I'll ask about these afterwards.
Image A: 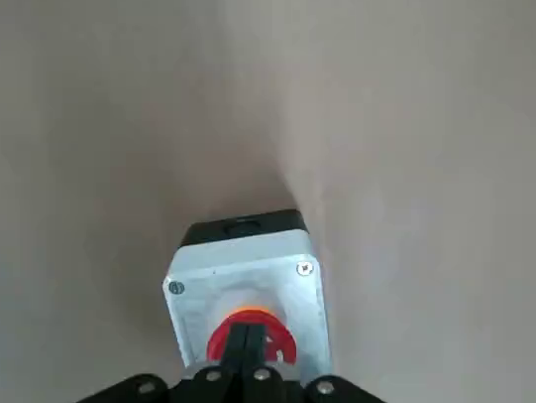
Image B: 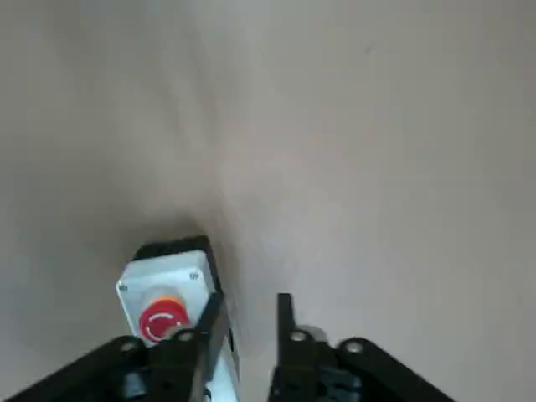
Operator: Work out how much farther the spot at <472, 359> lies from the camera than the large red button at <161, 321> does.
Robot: approximately 17 cm
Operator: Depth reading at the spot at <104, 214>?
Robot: approximately 31 cm
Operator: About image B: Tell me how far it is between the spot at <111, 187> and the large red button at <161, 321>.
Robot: approximately 13 cm
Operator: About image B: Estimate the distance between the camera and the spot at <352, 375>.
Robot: approximately 10 cm
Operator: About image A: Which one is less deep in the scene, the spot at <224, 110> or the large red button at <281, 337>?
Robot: the large red button at <281, 337>
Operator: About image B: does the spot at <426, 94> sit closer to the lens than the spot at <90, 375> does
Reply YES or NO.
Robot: NO
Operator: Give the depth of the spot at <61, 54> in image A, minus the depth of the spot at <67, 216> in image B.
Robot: -10 cm
